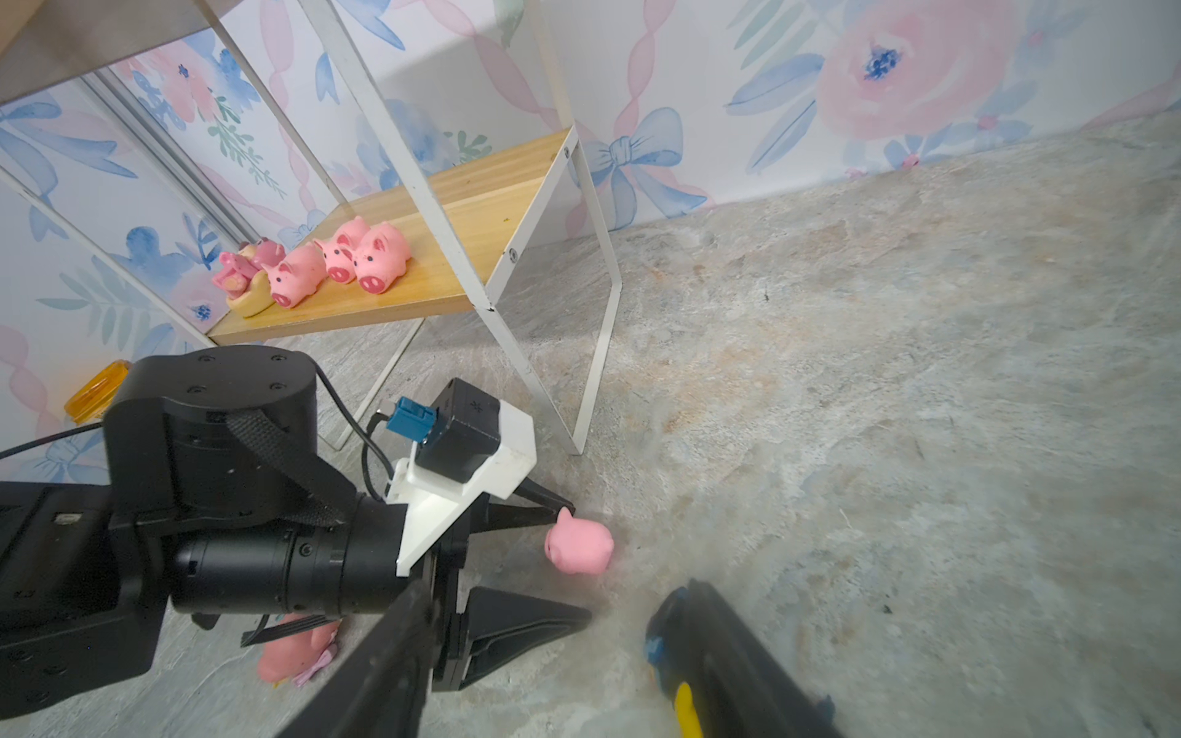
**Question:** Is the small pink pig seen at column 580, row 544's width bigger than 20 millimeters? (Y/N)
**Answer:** Y

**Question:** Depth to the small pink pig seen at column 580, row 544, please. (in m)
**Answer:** 0.254

